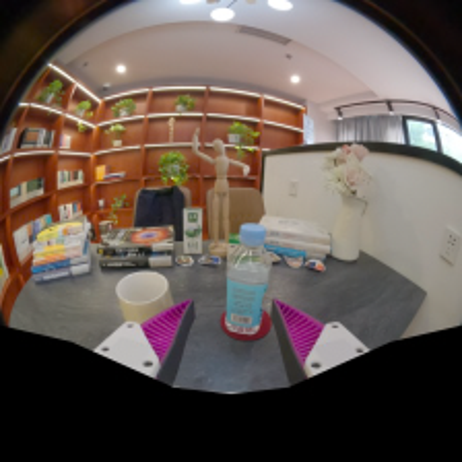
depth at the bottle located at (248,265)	19.2 cm
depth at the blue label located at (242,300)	20.2 cm
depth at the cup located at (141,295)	25.2 cm
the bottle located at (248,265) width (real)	4.5 cm
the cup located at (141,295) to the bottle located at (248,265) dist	18.9 cm
